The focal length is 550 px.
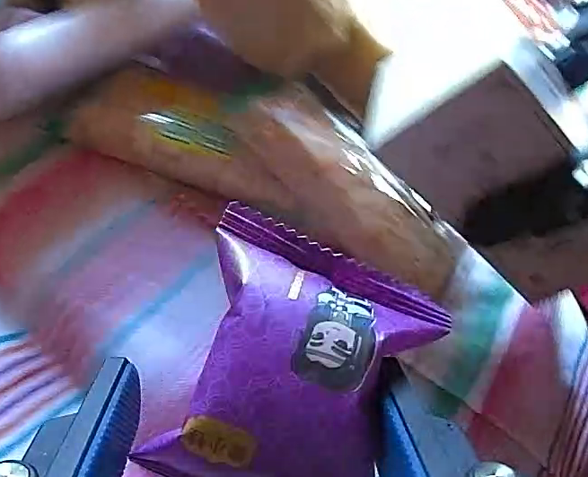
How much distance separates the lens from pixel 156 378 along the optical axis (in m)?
0.160

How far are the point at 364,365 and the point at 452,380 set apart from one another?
0.336 ft

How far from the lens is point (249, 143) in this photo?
221 mm

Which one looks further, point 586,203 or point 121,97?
point 121,97

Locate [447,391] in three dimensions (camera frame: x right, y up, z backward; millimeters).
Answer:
(56, -55, -189)

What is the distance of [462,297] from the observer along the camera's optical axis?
0.689 feet

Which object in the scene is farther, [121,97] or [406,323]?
[121,97]

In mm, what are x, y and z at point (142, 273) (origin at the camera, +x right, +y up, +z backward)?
(-50, -12, -179)

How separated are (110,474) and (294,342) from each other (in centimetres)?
4.2

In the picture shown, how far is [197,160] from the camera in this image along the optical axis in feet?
0.693

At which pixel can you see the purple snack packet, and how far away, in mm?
(294,391), 100 mm

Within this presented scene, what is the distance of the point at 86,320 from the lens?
164mm

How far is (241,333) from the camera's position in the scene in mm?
104

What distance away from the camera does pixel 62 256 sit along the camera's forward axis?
0.573 feet

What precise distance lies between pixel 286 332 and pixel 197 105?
0.147 meters

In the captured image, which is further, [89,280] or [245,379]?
[89,280]

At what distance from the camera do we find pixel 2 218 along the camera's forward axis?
0.577ft

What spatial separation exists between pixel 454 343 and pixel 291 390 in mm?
116
